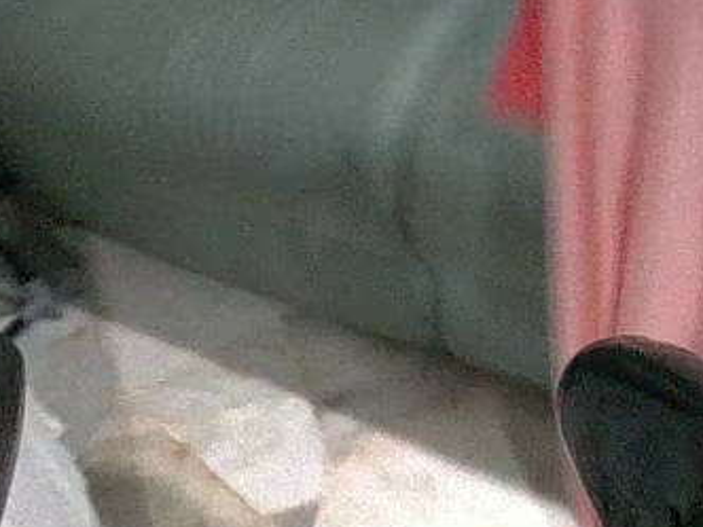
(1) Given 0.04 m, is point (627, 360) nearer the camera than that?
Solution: No.
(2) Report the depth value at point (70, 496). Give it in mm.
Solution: Roughly 788 mm.
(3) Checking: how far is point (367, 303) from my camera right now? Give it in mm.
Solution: Point (367, 303) sits about 911 mm away.
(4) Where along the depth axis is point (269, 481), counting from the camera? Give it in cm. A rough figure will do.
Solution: Maybe 94 cm.
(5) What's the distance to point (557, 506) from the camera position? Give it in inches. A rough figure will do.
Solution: 35 in or so.
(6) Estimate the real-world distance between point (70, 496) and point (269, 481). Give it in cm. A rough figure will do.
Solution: It's about 23 cm.
